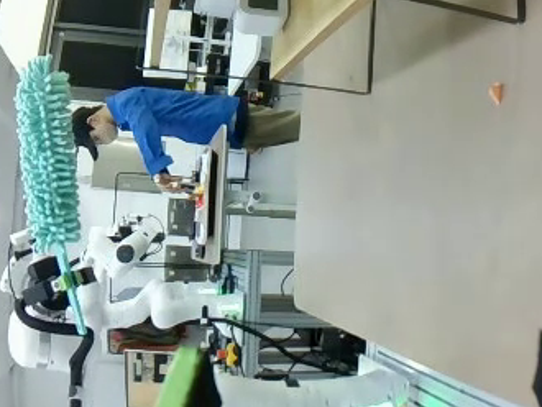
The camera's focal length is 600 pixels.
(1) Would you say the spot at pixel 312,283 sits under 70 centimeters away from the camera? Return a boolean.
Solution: False
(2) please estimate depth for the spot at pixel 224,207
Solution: It's roughly 244.9 centimeters from the lens.
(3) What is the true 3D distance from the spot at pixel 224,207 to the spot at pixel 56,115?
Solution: My estimate is 167.2 centimeters.
